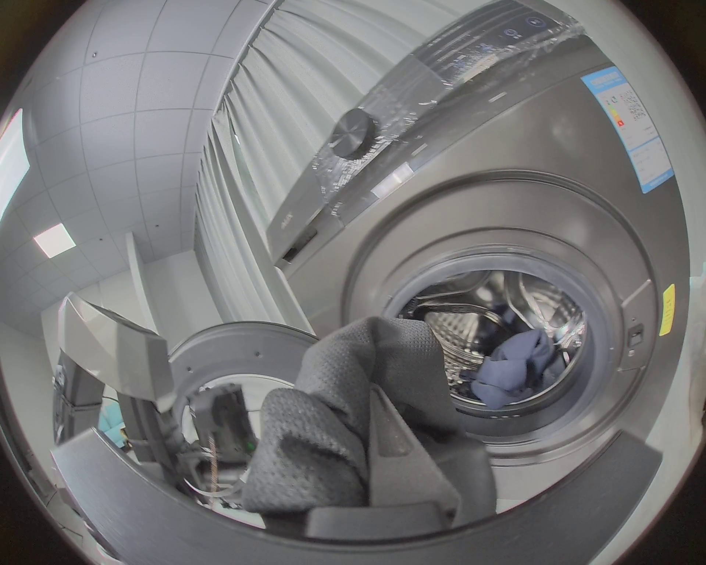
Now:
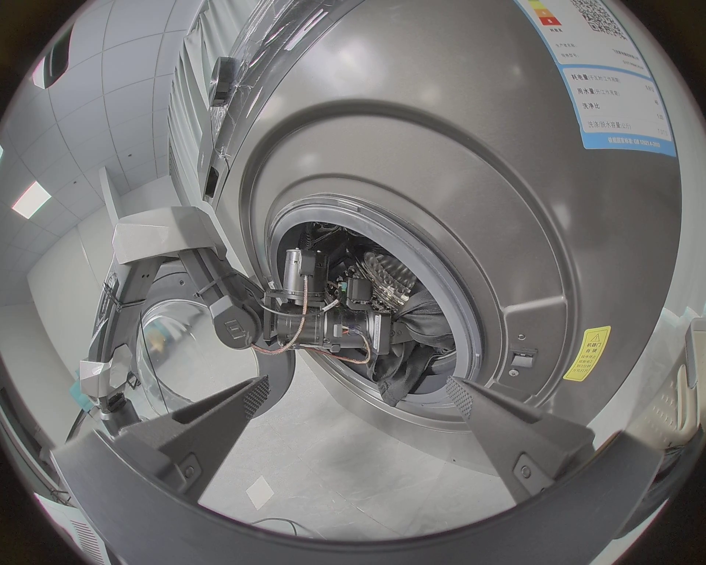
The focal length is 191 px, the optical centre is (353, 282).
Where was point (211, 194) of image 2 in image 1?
[289, 258]
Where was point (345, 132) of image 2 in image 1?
[513, 193]
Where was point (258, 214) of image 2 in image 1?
[370, 273]
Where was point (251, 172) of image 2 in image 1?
[380, 229]
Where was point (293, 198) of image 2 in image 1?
[441, 252]
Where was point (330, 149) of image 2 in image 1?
[496, 206]
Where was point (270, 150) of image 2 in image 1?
[417, 207]
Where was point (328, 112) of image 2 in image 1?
[502, 176]
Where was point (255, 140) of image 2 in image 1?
[403, 196]
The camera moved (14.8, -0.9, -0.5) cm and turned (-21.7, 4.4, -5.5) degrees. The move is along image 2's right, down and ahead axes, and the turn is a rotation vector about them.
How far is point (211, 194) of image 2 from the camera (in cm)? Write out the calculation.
Same point in image 1: (289, 258)
Lens distortion: too large to triangulate
Estimated depth ≈ 30.6 cm
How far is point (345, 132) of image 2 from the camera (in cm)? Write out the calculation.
Same point in image 1: (513, 193)
Lens distortion: too large to triangulate
Estimated depth ≈ 10.9 cm
